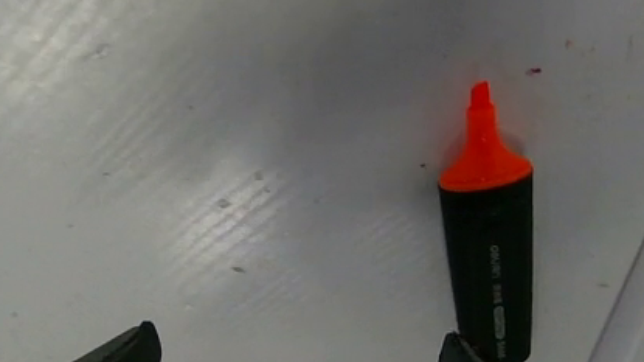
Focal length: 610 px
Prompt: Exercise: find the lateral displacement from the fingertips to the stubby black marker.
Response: Close to 0.052 m right.

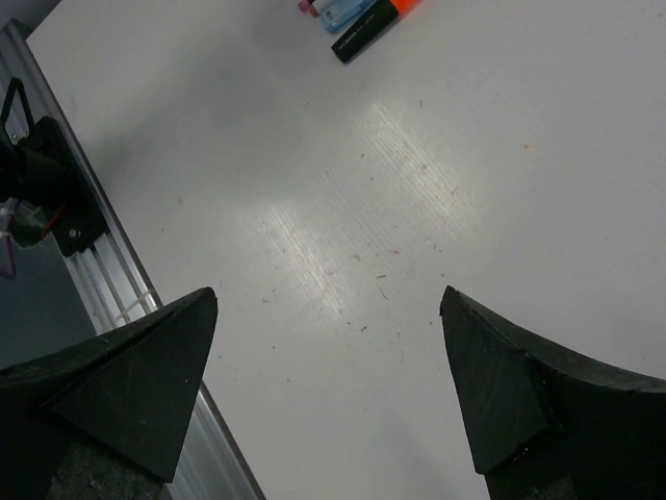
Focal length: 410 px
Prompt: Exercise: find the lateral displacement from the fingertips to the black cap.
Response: Close to 0.020 m right.

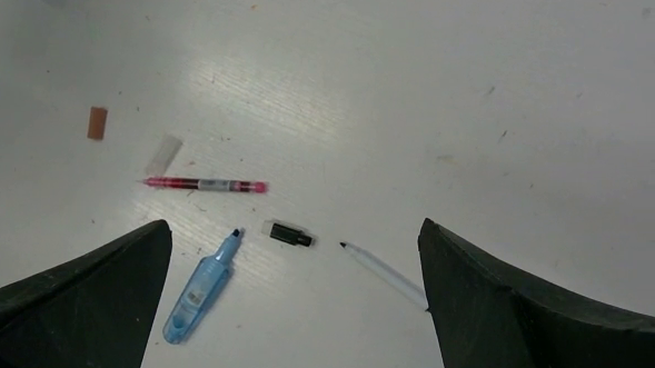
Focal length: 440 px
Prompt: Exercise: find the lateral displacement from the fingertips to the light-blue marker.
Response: Close to 0.077 m left.

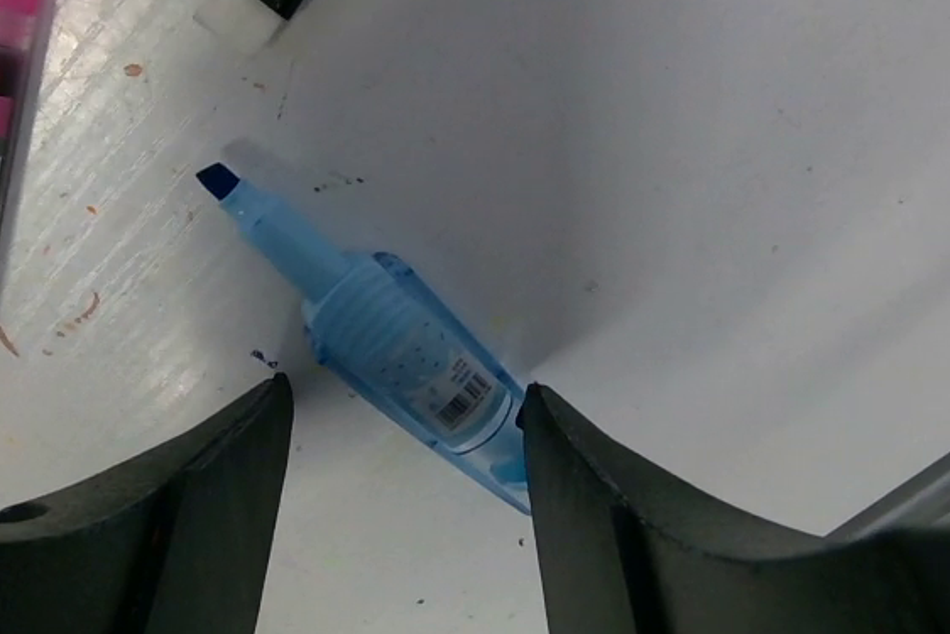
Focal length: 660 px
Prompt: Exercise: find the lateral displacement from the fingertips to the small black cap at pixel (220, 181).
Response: Close to 0.034 m left.

